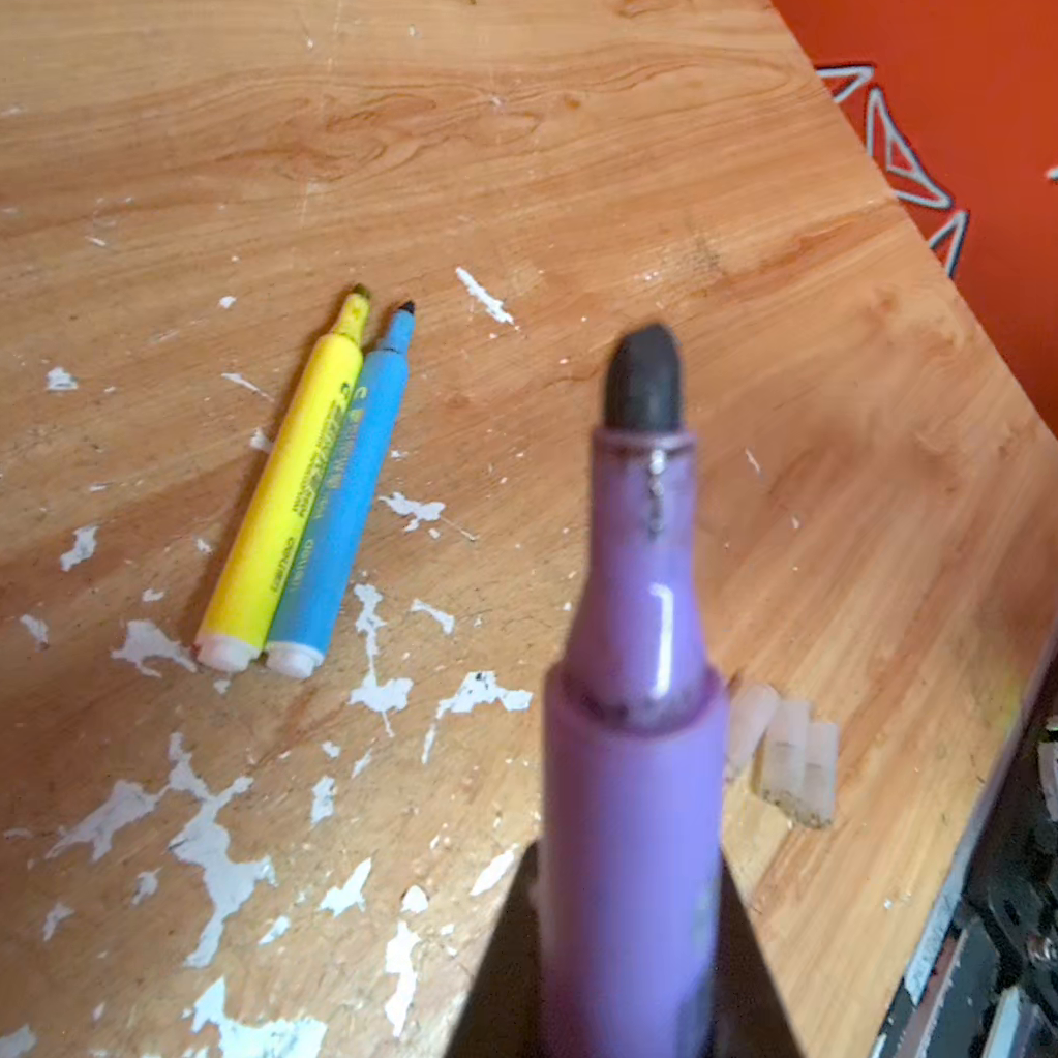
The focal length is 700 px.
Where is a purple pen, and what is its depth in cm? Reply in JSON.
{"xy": [634, 713], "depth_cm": 5.0}
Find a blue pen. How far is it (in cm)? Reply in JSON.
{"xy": [316, 583], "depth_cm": 19.3}
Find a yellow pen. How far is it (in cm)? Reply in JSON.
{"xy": [248, 592], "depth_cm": 18.3}
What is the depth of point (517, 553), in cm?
24.4
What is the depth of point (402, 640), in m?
0.21
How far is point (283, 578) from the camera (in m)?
0.19
